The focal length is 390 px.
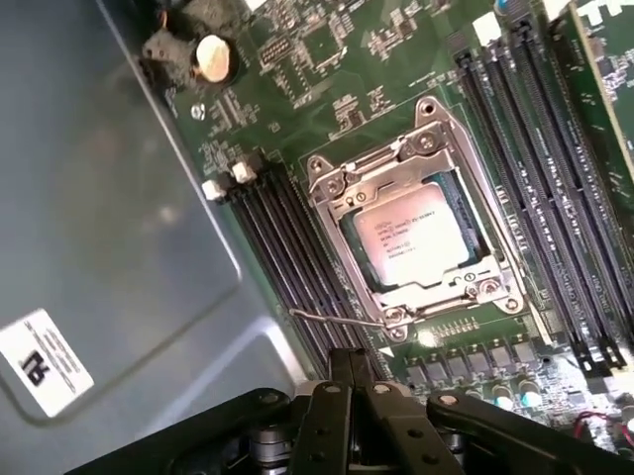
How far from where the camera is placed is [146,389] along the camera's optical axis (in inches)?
5.75

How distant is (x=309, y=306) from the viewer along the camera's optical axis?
212mm

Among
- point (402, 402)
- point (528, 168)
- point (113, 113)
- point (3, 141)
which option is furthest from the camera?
point (113, 113)

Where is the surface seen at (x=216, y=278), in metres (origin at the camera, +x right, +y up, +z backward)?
(-0.051, -0.018, -0.199)

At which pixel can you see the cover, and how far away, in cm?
(436, 288), 17.9 cm

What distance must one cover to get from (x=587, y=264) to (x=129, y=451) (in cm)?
17.2

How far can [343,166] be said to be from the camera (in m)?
0.18

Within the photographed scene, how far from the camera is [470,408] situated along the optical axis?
100 millimetres

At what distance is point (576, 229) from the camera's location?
15.6cm

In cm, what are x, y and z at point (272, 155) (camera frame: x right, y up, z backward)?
(-2.2, 4.3, -19.4)

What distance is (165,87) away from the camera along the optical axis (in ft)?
0.67

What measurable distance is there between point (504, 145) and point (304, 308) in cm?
12.5

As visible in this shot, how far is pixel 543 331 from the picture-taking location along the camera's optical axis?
0.17 m

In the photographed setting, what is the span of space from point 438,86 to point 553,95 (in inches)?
1.65

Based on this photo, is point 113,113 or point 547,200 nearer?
point 547,200

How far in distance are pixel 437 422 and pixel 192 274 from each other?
0.418 ft

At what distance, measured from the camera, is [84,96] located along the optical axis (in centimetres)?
16.9

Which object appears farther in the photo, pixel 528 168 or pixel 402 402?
pixel 528 168
